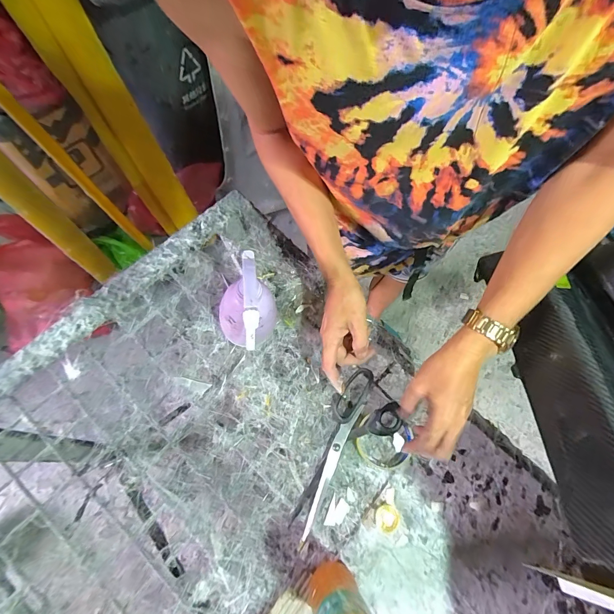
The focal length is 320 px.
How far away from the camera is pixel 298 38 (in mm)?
209

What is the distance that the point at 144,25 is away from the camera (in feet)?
2.885

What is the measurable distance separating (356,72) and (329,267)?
0.779 ft

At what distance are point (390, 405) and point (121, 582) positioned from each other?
42.0cm

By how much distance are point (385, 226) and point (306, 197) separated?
0.380 feet

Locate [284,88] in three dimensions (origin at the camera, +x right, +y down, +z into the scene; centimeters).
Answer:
(-1.8, -17.3, 25.6)

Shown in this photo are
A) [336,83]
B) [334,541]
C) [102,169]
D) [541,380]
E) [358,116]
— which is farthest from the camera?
[102,169]

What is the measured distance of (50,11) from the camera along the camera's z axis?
74.9 centimetres

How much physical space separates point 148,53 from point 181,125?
0.249 metres

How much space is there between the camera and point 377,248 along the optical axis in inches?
22.50

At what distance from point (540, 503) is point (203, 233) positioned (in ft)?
2.197

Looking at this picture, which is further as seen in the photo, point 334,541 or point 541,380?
point 334,541

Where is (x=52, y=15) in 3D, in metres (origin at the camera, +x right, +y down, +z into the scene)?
(-0.593, -0.678, 0.755)

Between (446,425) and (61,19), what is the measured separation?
1.182 m

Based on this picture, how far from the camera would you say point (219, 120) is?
1.093 m

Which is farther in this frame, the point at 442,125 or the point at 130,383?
the point at 130,383

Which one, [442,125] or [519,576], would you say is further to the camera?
[519,576]

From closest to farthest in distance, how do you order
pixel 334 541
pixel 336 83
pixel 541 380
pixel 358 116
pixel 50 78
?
1. pixel 336 83
2. pixel 358 116
3. pixel 541 380
4. pixel 334 541
5. pixel 50 78

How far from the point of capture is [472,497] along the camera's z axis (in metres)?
0.473

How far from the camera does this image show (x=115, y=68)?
2.999 feet

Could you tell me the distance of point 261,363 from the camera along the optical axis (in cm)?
51.4

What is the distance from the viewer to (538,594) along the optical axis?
44.4 cm

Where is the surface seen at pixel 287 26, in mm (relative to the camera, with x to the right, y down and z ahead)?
(-12, -177, 204)
